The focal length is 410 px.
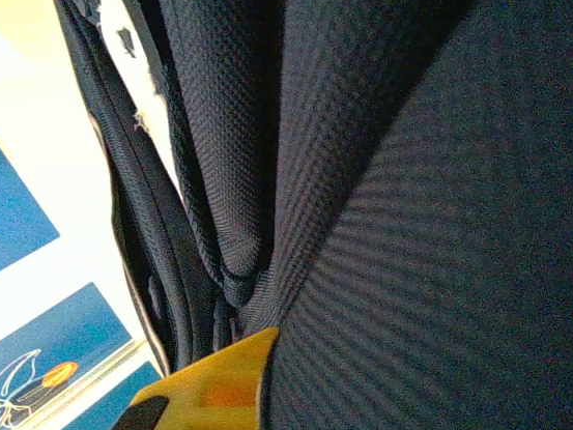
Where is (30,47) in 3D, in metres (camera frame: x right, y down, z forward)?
(-0.252, -0.165, 0.401)

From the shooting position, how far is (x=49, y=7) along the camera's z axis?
1.282ft

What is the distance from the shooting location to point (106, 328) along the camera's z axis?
2.515 ft

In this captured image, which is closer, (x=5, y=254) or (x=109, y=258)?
(x=5, y=254)

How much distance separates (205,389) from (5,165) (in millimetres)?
494

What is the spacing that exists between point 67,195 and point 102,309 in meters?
0.274

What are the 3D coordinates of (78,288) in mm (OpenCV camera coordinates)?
(-329, 116, 652)

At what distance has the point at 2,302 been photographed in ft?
1.854

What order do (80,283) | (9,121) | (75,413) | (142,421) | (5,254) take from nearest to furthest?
(142,421)
(9,121)
(5,254)
(80,283)
(75,413)

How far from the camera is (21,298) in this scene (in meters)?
0.583

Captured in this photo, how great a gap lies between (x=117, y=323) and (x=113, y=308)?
0.174ft

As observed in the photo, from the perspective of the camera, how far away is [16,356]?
64.5 centimetres

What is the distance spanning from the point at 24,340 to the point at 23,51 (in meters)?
0.450

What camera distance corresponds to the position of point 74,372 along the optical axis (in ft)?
2.554

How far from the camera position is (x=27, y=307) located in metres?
0.602

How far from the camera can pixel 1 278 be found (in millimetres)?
541

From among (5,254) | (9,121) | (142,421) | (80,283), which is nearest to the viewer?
(142,421)

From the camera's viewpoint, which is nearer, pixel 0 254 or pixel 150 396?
pixel 150 396

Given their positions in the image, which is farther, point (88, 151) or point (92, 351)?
point (92, 351)

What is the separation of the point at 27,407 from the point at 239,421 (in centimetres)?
87.9

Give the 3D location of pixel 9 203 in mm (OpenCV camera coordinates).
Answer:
(-326, -14, 486)

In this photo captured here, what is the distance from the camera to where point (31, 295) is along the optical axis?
0.594m

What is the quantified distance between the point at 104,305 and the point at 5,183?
320 millimetres
